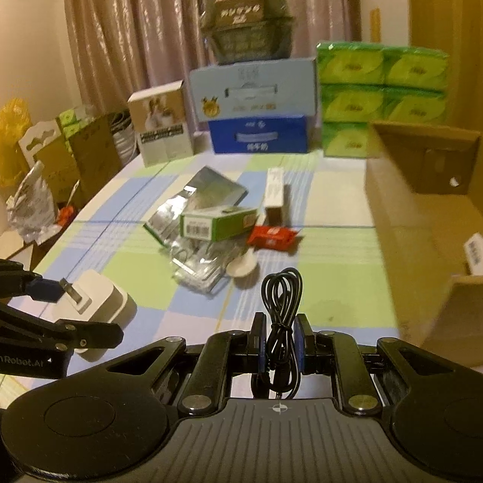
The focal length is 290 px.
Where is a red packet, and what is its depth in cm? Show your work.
Location: (264, 237)
Edges: (251, 234), (293, 240)
Apparent size = √((293 - 251)² + (240 - 234)²) = 42 px
Actual size ≈ 5.7 cm
Depth = focal length × actual size / apparent size = 290 × 5.7 / 42 = 39.4 cm
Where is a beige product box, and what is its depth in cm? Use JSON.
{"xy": [157, 108], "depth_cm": 53.7}
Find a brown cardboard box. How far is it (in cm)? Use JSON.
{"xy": [441, 184], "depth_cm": 42.3}
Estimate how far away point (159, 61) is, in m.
1.250
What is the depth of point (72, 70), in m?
1.245
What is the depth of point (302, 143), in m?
0.574
